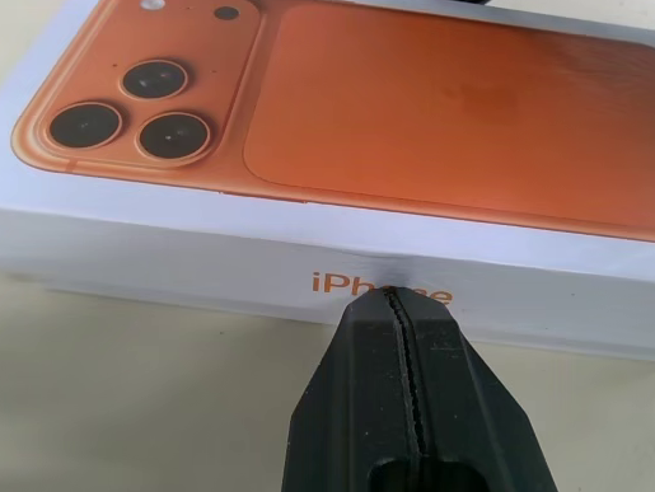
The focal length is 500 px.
**Question:** i need the depth for the spot at pixel column 471, row 122
Use centimeters.
**Answer:** Roughly 11.2 centimetres.

**Question:** Give me the depth of the spot at pixel column 443, row 371. Use centimeters.
**Answer:** Roughly 6.6 centimetres.

**Question:** How far is the spot at pixel column 499, row 134 from the spot at pixel column 103, row 290 in centimeters?
**Answer:** Roughly 9.6 centimetres.

**Question:** Find the depth of the spot at pixel column 205, row 65. Use centimeters.
**Answer:** Roughly 11.9 centimetres.

**Question:** What depth does the camera see the spot at pixel column 103, row 290 at in centimeters?
**Answer:** Roughly 11.5 centimetres.

**Question:** Less than 20 centimetres from the camera: is that where the spot at pixel column 642, row 486 is? Yes or no?
**Answer:** Yes.

**Question:** Is it more than 5 centimetres from the camera to the spot at pixel column 499, row 134? Yes or no?
**Answer:** Yes.

**Question:** How far away does the spot at pixel column 501, row 125 sit from the point where this was shot in centimeters?
**Answer:** Roughly 11.2 centimetres.

